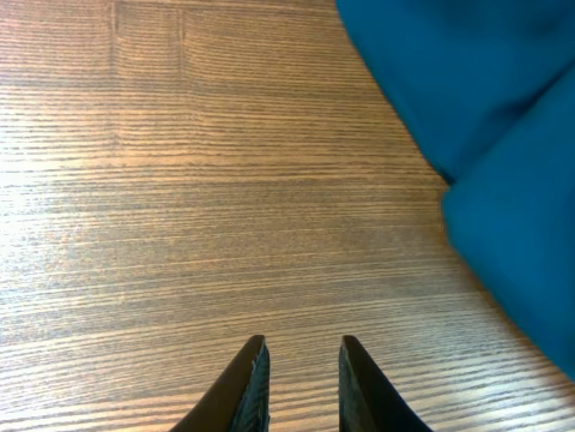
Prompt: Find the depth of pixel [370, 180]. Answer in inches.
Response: about 10 inches

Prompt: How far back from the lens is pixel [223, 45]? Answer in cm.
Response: about 24 centimetres

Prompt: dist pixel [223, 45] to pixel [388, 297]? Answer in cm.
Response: about 19 centimetres

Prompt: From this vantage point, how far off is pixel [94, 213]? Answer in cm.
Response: about 22 centimetres

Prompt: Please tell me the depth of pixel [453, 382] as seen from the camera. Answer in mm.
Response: about 264 millimetres

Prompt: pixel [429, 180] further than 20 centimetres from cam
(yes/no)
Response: yes

